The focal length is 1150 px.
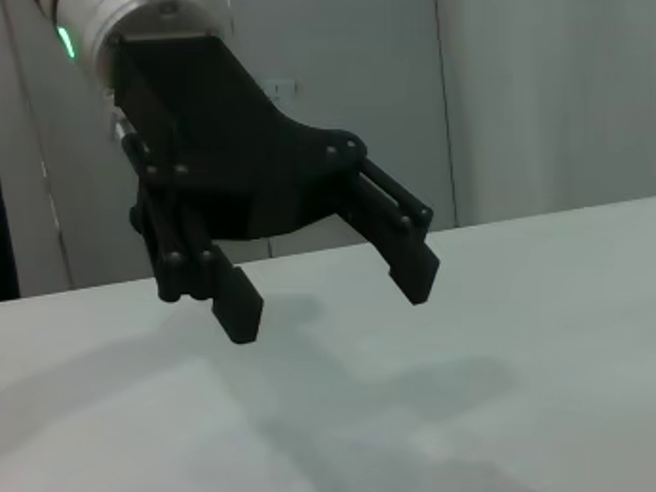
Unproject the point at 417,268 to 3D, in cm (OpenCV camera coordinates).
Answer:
(3.3, 0.8, 42.8)

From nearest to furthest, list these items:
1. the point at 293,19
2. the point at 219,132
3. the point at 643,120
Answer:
the point at 219,132, the point at 643,120, the point at 293,19

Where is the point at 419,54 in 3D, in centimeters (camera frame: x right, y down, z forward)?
(13.4, -28.1, 169.6)

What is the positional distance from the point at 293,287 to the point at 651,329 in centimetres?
24.3

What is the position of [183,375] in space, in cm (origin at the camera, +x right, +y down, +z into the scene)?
(-8.0, 7.2, 65.0)

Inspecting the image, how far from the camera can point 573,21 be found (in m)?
1.229

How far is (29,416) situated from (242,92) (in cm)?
27.2

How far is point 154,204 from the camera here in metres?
0.408

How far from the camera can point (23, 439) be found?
60.0 centimetres

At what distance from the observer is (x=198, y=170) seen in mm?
405

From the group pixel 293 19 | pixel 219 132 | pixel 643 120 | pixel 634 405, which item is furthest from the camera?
pixel 293 19

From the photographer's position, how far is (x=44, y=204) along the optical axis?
5.478 feet

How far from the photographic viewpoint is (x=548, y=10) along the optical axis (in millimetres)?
1293

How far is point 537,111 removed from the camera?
139.0 centimetres

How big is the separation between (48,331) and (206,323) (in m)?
0.101

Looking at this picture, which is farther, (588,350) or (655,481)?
(588,350)

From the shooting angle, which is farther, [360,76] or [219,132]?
[360,76]

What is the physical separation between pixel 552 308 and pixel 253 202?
0.317 meters

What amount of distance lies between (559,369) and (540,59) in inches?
32.20

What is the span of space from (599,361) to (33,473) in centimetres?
28.9

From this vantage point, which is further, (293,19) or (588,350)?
(293,19)

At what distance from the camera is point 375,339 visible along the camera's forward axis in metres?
0.664

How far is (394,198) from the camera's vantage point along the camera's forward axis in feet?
1.407
